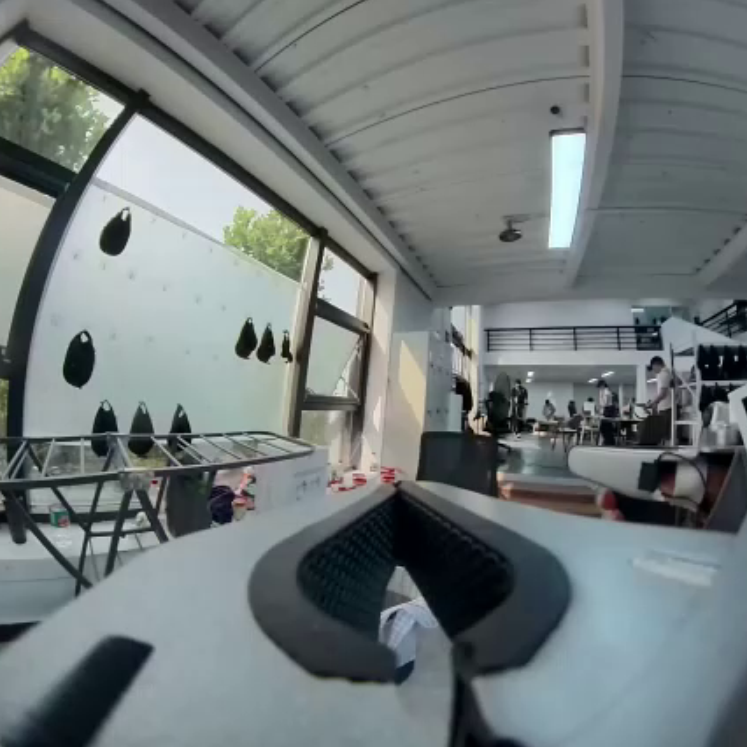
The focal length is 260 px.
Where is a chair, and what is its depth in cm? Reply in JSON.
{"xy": [458, 460], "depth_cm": 150.3}
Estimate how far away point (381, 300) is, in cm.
294.1
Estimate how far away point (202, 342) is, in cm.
139.0
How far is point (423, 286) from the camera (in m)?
3.54
